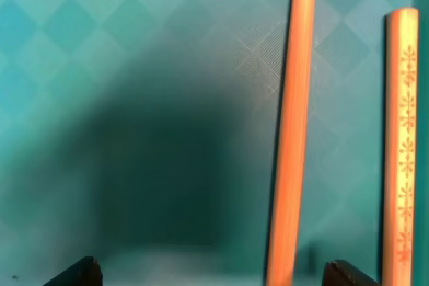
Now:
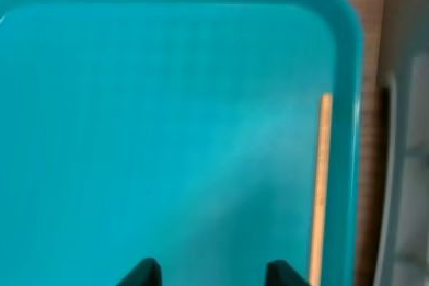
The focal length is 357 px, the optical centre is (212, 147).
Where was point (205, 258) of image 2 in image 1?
out of view
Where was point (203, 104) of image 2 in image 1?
[108, 57]
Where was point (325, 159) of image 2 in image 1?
[405, 160]
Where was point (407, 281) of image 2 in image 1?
out of view
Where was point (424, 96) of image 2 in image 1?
out of view
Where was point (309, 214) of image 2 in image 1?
[372, 277]
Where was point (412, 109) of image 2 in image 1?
out of view
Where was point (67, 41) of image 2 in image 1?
out of view
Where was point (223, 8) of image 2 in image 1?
out of view
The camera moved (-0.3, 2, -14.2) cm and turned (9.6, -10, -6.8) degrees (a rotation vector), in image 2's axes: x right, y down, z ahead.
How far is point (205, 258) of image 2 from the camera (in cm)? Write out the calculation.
Match in image 1: out of view, so can't triangulate
Estimated depth ≈ 24.0 cm
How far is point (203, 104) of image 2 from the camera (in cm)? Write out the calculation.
Match in image 1: (108, 57)
Lens distortion: small
With the camera's turn undone = (108, 57) rotated by (-9.6, 10, 6.8) degrees = (182, 113)
Shift in x = 182 - 203 = -21 px
Pixels from centre = 182 - 212 = -30 px
Depth = (focal length × move right - pixels from centre × move ahead) / shift = (357 × (-0.3) - (-30) × (-14.2)) / (-21) = (-107.1 - 426) / (-21) = -533.1 / (-21) = 25.4 cm
